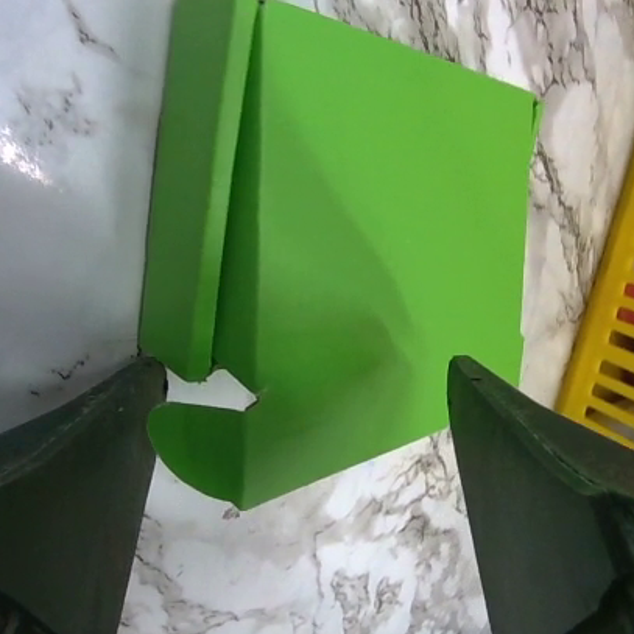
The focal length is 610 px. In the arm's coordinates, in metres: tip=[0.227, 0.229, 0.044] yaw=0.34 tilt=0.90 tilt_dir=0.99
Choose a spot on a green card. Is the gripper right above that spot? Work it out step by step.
Green card: pixel (335, 161)
Spot straight below the gripper: (303, 370)
Gap right in the picture ≈ 0.010 m
Gap up in the picture ≈ 0.049 m
Picture right, in the arm's axes = (cos(yaw), sin(yaw)) = (cos(0.34), sin(0.34)) = (0.943, 0.333)
Picture up, in the arm's axes = (-sin(yaw), cos(yaw)) = (-0.333, 0.943)
Move = gap right * picture right + gap up * picture up = 0.010 * (0.943, 0.333) + 0.049 * (-0.333, 0.943) = (-0.007, 0.050) m
New position = tip + move = (0.227, 0.229) + (-0.007, 0.050) = (0.220, 0.279) m
Distance to move = sqrt((-0.007)^2 + 0.050^2) = 0.050 m
Lined up (within 0.02 m)? 0.050 >= 0.02, so no
